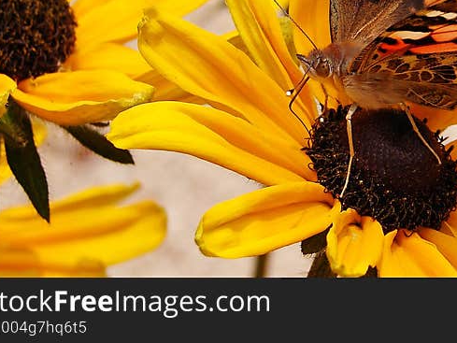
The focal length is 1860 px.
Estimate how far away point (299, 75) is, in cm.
23.1
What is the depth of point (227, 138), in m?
0.211
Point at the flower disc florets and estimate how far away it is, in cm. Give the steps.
Pixel: (385, 168)
Edge pixels: (314, 129), (456, 204)
Apparent size = √((456 - 314)² + (204 - 129)²) = 161 px
Physical size ≈ 1.9 cm
Depth = focal length × physical size / apparent size = 1860 × 1.9 / 161 = 22.0 cm
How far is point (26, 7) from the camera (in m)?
0.228
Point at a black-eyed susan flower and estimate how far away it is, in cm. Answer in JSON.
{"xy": [388, 155], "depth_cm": 22.1}
